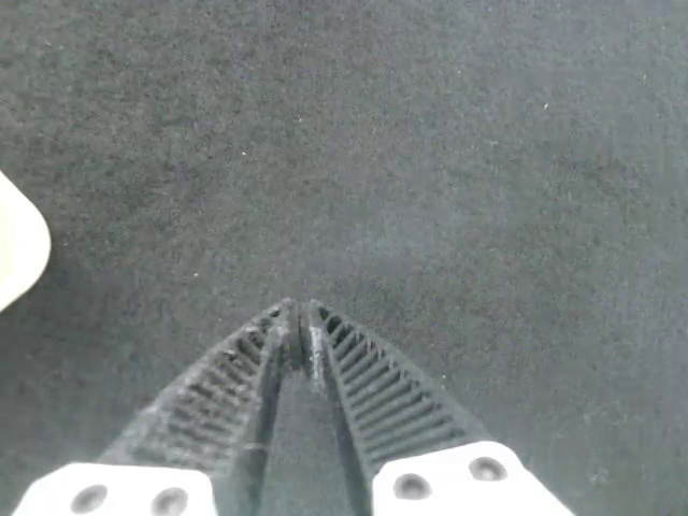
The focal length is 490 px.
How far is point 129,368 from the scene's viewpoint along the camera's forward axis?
0.153 meters

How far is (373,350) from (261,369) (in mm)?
25

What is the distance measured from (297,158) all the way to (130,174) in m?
0.055

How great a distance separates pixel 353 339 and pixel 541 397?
0.095 meters

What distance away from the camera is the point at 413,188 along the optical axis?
177mm

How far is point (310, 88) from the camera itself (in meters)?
0.176

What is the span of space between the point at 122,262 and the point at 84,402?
44 millimetres

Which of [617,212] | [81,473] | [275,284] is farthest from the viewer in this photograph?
[617,212]

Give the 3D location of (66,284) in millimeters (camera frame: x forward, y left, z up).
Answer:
(154, 85, -11)

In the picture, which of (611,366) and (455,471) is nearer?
(455,471)

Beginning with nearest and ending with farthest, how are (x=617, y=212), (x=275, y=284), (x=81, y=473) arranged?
1. (x=81, y=473)
2. (x=275, y=284)
3. (x=617, y=212)

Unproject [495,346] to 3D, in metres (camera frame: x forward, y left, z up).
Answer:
(0.174, -0.056, -0.034)

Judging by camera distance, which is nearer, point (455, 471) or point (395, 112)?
point (455, 471)

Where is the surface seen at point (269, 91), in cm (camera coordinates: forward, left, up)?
(17.3, 2.4, 5.6)

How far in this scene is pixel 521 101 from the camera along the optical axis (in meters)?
0.189

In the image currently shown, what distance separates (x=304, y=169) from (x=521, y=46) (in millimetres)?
101

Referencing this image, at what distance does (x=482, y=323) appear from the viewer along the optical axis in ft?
0.571

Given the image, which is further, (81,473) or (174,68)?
(174,68)

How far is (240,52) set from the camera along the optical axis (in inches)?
6.84

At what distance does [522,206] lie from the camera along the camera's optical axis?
7.21 inches

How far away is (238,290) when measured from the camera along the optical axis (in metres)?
0.162

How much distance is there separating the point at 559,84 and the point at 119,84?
0.536 feet

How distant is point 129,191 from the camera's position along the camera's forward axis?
0.161 m
